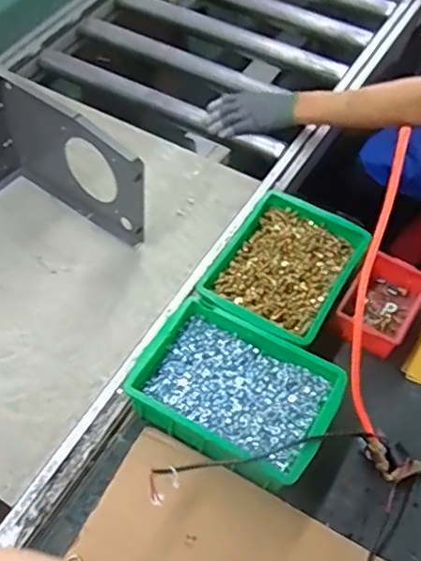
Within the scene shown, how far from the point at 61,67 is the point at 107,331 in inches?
27.67

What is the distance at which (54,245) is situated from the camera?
935mm

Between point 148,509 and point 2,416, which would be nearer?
point 148,509

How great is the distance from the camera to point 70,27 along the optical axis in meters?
1.342

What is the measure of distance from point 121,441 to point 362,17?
122.4cm

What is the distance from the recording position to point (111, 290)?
893 millimetres

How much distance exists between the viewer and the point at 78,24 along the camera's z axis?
1.363 meters

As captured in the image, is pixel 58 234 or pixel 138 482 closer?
pixel 138 482

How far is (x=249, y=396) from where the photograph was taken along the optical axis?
747 millimetres

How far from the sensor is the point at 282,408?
73.8 centimetres

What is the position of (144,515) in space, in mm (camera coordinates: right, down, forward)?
(-80, 286, 664)

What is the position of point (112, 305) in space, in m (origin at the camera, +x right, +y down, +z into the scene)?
(-0.153, 0.040, 0.875)

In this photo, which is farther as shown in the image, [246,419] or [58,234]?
[58,234]

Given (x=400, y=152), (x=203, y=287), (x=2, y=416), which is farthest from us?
(x=203, y=287)

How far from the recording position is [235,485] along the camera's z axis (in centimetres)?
70.6

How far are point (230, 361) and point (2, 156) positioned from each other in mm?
543

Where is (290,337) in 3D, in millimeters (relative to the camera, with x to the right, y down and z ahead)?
(109, 81, 798)

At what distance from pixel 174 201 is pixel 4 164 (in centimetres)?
30.2

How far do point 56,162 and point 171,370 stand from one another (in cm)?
48.8

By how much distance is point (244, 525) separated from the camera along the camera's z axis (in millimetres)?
680

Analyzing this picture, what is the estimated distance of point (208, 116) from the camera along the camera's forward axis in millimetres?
1169

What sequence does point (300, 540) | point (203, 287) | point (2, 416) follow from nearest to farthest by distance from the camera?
point (300, 540) < point (2, 416) < point (203, 287)

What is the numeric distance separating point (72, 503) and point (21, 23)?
3.839ft
